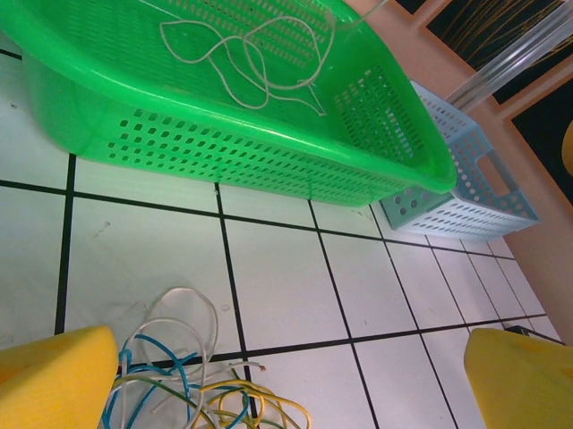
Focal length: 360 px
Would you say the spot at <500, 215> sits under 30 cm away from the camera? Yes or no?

no

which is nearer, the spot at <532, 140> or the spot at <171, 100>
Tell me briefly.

Looks like the spot at <171, 100>.

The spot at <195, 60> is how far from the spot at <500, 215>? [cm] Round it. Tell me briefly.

roughly 40 cm

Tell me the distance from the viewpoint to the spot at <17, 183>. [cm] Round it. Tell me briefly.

Close to 19 cm.

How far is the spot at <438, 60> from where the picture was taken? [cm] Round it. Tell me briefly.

About 71 cm from the camera.

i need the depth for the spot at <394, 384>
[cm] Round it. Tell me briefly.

About 28 cm.

